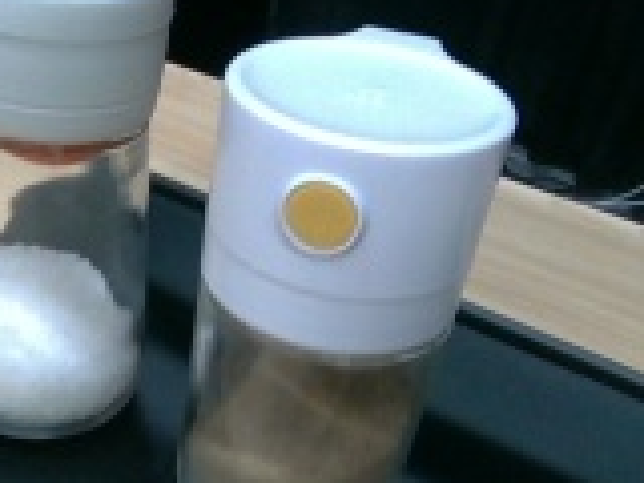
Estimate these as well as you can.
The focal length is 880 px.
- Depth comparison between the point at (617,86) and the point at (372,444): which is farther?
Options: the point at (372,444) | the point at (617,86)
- the point at (617,86)
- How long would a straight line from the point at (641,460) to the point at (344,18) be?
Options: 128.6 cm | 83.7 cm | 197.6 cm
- 128.6 cm
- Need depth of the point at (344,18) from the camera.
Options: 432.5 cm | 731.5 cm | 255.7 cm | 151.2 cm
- 151.2 cm
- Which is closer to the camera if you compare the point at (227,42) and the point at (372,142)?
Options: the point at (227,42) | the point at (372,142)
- the point at (372,142)
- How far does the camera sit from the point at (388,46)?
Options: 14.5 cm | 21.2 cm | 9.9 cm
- 21.2 cm
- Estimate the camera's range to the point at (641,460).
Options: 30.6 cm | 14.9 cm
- 30.6 cm
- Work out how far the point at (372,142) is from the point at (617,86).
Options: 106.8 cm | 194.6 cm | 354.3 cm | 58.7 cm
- 194.6 cm
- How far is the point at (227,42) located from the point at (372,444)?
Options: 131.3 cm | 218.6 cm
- 131.3 cm
